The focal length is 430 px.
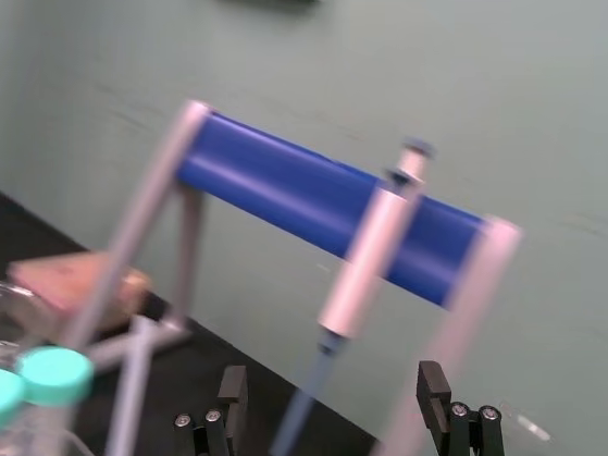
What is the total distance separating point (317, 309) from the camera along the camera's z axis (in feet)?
2.60

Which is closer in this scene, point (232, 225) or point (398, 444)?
point (398, 444)

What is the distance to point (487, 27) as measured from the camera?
0.62 m

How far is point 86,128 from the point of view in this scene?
1.06 m

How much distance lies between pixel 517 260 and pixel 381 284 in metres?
0.21

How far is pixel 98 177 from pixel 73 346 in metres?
0.77

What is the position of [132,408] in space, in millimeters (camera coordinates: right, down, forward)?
(-83, 88, 206)

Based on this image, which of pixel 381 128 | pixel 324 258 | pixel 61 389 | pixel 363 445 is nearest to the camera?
pixel 61 389

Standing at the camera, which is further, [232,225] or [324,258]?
[232,225]

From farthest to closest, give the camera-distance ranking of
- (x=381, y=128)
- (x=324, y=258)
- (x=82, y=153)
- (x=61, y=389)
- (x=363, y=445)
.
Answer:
(x=82, y=153) → (x=324, y=258) → (x=381, y=128) → (x=363, y=445) → (x=61, y=389)

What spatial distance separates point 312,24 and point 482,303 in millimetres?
634

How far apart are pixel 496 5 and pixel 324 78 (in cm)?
28.6

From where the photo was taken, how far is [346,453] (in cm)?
42.5

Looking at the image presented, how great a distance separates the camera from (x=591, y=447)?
605mm

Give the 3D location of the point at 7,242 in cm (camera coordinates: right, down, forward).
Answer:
(-41.0, 2.0, 58.8)

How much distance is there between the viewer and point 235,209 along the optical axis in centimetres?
86.3

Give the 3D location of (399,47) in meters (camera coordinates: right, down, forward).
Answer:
(0.154, -0.292, 0.688)

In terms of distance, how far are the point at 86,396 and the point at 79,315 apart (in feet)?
0.24

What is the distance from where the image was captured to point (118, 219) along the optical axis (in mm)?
1029

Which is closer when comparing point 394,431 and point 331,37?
point 394,431

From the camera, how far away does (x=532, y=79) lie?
603 millimetres

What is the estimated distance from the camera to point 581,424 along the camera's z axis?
0.61m

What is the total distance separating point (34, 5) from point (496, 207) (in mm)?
1242
